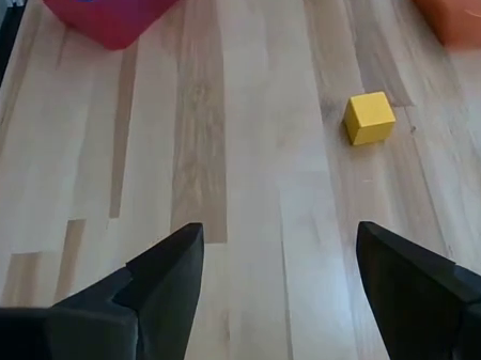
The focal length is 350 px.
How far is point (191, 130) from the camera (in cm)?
31.6
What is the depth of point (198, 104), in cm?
32.8
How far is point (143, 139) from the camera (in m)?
0.315
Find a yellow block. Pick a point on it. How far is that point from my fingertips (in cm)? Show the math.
Where the fingertips would meet: at (278, 237), depth ≈ 10.9 cm
Yellow block: at (370, 116), depth ≈ 27.5 cm
Forward = object depth − fingertip depth = 27.5 − 10.9 = 16.6 cm
Right of the fingertips ≈ 8.9 cm
Down from the fingertips ≈ -6.8 cm
Straight-line distance = √(forward² + right² + down²) = √(16.6² + 8.9² + (-6.8)²) = 20.0 cm
